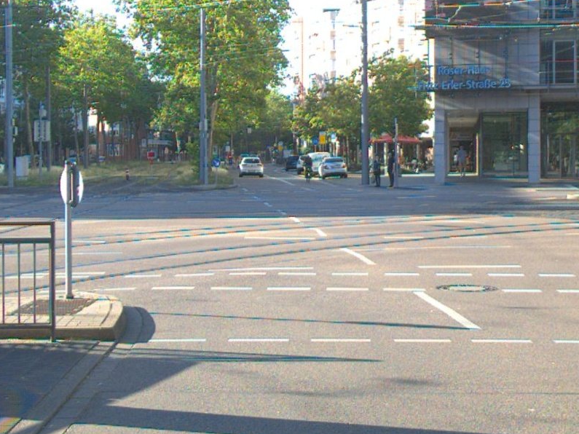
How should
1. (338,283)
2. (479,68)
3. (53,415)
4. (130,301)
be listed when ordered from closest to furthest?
(53,415)
(130,301)
(338,283)
(479,68)

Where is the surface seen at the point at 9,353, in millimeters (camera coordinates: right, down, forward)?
(-2183, 1014, 9299)

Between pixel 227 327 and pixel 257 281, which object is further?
pixel 257 281

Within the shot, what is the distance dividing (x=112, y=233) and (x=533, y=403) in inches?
730

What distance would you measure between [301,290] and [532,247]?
275 inches

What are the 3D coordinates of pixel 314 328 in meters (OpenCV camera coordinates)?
(0.23, 0.97, 10.88)

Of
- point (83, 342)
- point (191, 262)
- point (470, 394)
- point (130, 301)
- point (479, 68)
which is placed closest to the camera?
point (470, 394)

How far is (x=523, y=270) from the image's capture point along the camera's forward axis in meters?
16.3

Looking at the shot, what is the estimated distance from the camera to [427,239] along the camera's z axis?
73.0 ft

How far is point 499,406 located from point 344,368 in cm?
154

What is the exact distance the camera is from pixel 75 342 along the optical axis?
32.5 ft

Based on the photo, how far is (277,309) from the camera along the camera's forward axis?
12035 millimetres

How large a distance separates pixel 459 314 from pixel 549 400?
166 inches

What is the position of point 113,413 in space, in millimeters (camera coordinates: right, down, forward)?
(-1081, 1159, 7366)

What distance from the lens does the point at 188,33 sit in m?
67.7

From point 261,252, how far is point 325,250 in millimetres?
1073

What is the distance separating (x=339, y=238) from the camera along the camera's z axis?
23.0m

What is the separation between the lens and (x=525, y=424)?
22.8 feet

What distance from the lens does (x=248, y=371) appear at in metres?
8.75

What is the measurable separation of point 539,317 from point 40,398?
573cm

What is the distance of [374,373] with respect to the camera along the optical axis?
863cm

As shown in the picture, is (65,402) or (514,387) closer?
(65,402)

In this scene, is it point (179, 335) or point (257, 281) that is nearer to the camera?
point (179, 335)
